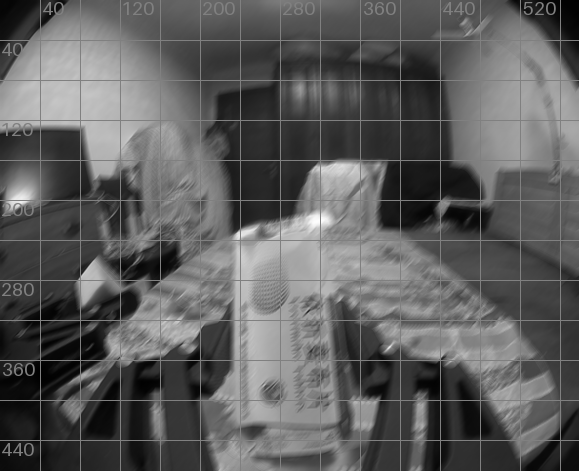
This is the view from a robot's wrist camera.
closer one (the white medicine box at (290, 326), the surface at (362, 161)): The white medicine box at (290, 326)
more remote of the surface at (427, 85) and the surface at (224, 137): The surface at (224, 137)
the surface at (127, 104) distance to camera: 108 cm
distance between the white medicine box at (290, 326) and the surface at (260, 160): 267 cm
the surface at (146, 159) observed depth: 123 cm
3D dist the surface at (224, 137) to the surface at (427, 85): 247 cm
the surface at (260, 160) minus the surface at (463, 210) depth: 130 cm
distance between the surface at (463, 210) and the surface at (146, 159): 227 cm
